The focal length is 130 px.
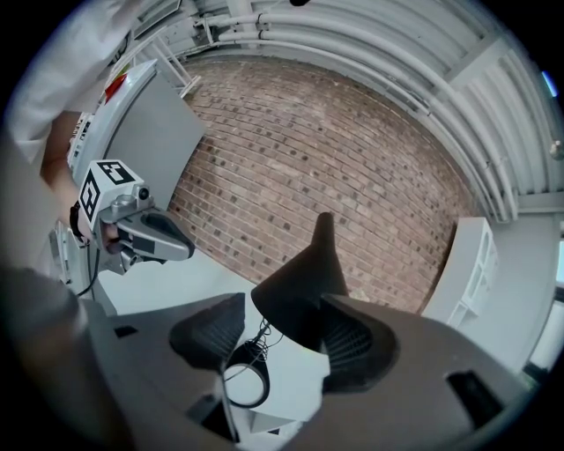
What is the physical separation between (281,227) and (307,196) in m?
0.235

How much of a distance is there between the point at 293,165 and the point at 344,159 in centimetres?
32.4

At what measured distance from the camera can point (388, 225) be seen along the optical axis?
0.733 m

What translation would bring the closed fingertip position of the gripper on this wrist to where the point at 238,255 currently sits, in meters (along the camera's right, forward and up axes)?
(-0.260, 0.678, -0.131)

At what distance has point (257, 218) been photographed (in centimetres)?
77.1

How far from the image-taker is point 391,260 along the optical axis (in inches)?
28.97

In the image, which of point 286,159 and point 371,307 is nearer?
point 371,307

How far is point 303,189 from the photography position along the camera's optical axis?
753 millimetres

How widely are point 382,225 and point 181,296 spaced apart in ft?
3.684

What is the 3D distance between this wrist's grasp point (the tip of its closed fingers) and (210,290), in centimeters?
59.7

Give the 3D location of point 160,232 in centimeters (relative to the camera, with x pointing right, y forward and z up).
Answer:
(-15.3, 13.4, -0.9)

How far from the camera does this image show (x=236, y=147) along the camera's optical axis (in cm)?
76.8

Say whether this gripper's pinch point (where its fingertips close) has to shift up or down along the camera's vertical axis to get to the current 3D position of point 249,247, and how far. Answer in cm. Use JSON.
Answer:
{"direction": "down", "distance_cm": 7.4}

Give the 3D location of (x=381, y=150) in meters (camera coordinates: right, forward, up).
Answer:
(0.682, 0.720, 0.522)

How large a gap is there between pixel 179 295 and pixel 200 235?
0.457m

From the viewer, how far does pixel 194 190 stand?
0.792 metres

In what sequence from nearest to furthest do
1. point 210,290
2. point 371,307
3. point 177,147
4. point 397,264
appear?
point 371,307 → point 210,290 → point 177,147 → point 397,264

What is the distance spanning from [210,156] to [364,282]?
1322 mm

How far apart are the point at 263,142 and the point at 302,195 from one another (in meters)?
0.429

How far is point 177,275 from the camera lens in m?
0.497

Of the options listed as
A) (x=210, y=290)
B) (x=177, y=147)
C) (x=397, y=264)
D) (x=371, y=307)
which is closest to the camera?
(x=371, y=307)

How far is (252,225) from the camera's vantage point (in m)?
0.774

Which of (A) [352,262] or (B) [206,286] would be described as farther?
(A) [352,262]

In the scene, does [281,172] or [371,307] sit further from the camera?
[281,172]

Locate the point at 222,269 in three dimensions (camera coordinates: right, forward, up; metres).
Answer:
(-0.362, 0.753, -0.264)

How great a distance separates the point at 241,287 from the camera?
0.685 metres

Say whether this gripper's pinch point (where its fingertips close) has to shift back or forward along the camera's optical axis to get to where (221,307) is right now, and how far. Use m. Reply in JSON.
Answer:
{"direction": "back", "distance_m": 0.035}
